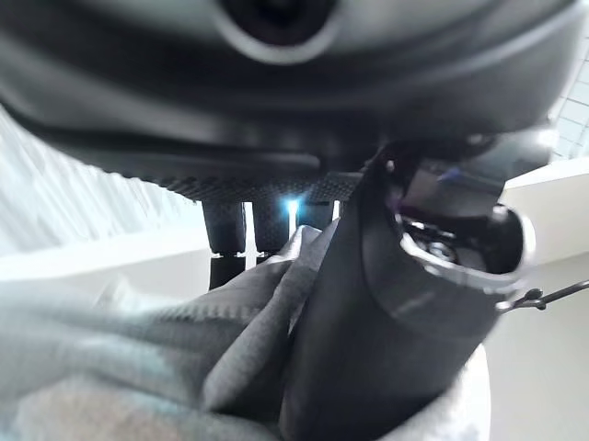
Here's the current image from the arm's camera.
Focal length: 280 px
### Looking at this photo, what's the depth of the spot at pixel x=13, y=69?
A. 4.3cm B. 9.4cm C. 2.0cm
A

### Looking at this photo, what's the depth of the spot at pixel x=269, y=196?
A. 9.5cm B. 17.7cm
A

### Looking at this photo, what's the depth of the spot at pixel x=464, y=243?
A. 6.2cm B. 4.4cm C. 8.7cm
A

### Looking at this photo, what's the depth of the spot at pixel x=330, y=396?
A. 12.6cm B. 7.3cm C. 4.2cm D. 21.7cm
B

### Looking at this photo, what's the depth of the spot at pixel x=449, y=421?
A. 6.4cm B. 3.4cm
A

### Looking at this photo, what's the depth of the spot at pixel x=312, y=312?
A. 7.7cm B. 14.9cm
A

